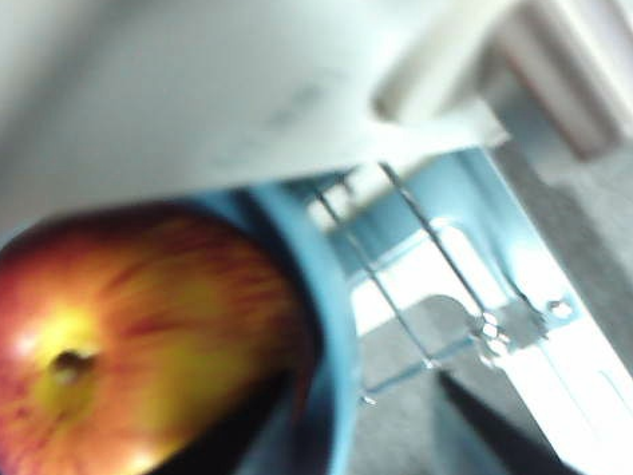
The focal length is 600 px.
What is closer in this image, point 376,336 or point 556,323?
point 556,323

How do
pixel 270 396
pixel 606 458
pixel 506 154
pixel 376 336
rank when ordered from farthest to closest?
pixel 376 336
pixel 506 154
pixel 606 458
pixel 270 396

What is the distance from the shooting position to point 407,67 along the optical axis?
6.6 centimetres

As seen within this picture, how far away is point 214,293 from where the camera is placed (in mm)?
118

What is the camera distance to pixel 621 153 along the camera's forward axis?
0.661ft

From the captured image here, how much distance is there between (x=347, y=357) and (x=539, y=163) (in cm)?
6.2

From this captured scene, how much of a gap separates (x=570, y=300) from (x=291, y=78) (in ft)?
0.479

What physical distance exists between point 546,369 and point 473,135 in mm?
94

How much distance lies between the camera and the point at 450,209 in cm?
19.1

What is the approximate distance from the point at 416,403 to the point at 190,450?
178mm

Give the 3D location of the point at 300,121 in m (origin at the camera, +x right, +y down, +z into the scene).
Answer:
(-0.002, -0.013, 0.068)

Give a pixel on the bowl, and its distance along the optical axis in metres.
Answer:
(329, 352), 0.125 metres

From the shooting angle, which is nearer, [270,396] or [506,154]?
[270,396]

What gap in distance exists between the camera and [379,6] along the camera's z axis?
53 millimetres

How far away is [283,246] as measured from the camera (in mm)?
124

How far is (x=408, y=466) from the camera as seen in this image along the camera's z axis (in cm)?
26.1

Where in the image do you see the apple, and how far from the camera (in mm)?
(115, 352), 116 mm

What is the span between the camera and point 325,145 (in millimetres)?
78

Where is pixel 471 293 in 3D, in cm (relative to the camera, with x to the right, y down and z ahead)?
(5.0, 1.8, 18.9)
